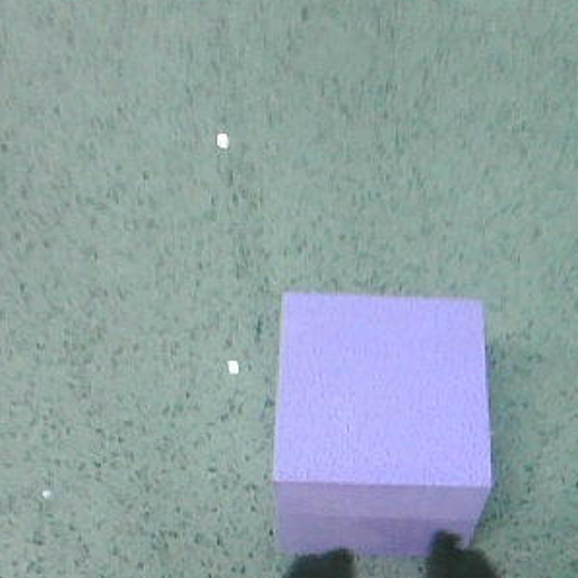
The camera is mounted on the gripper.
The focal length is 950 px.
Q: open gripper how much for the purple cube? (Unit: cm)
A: 6.0 cm
